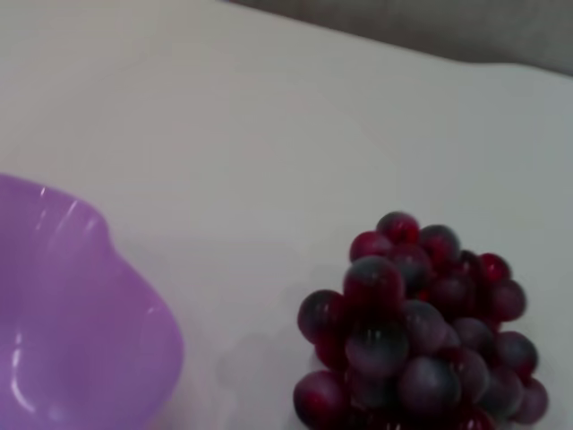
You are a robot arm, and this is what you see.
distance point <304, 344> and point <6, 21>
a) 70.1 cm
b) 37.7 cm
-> b)
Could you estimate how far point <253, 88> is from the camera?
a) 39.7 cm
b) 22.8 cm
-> a)
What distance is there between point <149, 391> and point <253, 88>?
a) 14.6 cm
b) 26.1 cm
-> b)
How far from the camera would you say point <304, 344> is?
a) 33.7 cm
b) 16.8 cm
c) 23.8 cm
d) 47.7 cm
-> c)
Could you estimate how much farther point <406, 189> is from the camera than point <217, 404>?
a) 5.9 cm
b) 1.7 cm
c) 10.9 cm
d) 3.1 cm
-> c)
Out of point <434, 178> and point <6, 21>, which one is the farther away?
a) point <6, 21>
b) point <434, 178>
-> a)
